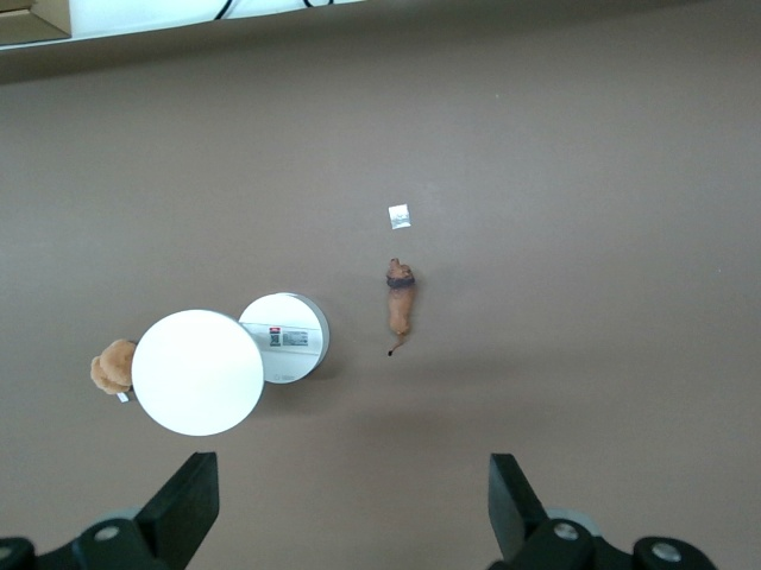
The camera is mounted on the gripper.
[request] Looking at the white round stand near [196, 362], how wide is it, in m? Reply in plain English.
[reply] Just about 0.118 meters.
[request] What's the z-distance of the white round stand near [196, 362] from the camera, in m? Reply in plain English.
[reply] Roughly 0.417 meters.
